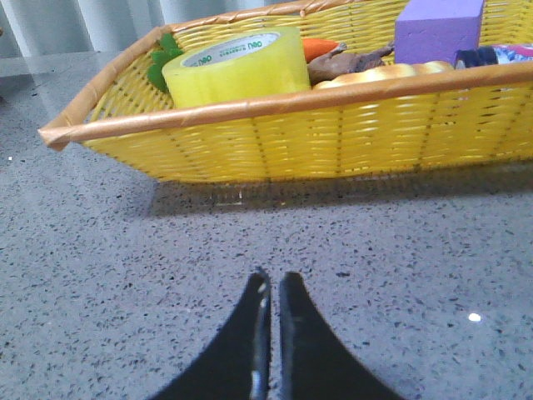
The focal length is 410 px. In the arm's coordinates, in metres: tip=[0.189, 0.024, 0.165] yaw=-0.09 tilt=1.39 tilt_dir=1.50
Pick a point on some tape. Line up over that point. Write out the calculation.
Tape: at (260, 62)
Going straight down, the gripper lands: below the image
Offset right in the image ≈ 0.000 m
Offset up in the image ≈ 0.207 m
Image right, in the arm's axes = (cos(yaw), sin(yaw)) = (cos(-0.09), sin(-0.09)) = (0.996, -0.090)
Image up, in the arm's axes = (-sin(yaw), cos(yaw)) = (0.090, 0.996)
Move = offset right × image right + offset up × image up = 0.000 × (0.996, -0.090) + 0.207 × (0.090, 0.996) = (0.019, 0.206) m
Target = tip + move = (0.189, 0.024) + (0.019, 0.206) = (0.208, 0.230) m
Distance to move = √(0.019² + 0.206²) = 0.207 m
Already lined up (within 0.02 m)? 0.207 ≥ 0.02, so no
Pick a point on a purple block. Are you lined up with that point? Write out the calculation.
Purple block: at (434, 28)
Going straight down, the gripper lands: below the image
Offset right in the image ≈ 0.138 m
Offset up in the image ≈ 0.255 m
Image right, in the arm's axes = (cos(yaw), sin(yaw)) = (cos(-0.09), sin(-0.09)) = (0.996, -0.090)
Image up, in the arm's axes = (-sin(yaw), cos(yaw)) = (0.090, 0.996)
Move = offset right × image right + offset up × image up = 0.138 × (0.996, -0.090) + 0.255 × (0.090, 0.996) = (0.160, 0.242) m
Target = tip + move = (0.189, 0.024) + (0.160, 0.242) = (0.349, 0.266) m
Distance to move = √(0.160² + 0.242²) = 0.290 m
Lined up (within 0.02 m)? 0.290 ≥ 0.02, so no
